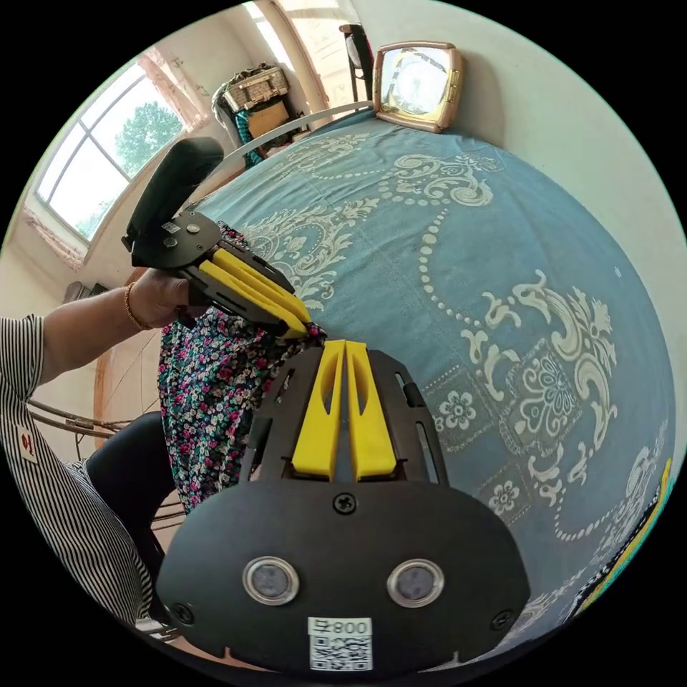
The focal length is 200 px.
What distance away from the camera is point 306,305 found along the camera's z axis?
242 mm

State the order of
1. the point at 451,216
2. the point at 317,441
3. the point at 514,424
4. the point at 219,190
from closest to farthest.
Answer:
the point at 317,441
the point at 514,424
the point at 451,216
the point at 219,190

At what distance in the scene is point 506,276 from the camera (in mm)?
188

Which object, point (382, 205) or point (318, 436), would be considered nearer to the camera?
point (318, 436)

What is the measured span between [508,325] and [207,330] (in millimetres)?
380

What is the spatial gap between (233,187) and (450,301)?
71.0cm

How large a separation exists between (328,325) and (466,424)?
0.18 metres

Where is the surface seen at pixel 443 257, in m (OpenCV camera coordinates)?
(0.120, -0.115, 0.216)

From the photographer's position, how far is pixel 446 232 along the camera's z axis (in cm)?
22.5

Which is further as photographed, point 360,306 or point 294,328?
point 360,306

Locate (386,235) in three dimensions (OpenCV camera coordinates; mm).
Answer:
(56, -156, 246)

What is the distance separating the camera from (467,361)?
17.7cm

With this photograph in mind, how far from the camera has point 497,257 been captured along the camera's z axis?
0.20m

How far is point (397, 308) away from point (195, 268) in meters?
0.20

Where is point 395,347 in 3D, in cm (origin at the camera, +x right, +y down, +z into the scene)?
(5.0, -0.3, 19.9)

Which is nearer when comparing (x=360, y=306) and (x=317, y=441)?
(x=317, y=441)

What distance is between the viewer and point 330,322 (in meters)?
0.23

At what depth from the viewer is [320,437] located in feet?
0.22

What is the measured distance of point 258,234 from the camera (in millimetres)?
321

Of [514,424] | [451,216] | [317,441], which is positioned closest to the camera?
[317,441]

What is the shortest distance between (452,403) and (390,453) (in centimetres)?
13.7

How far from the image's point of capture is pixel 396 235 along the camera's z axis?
24.2 centimetres

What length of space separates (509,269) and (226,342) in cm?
36.9
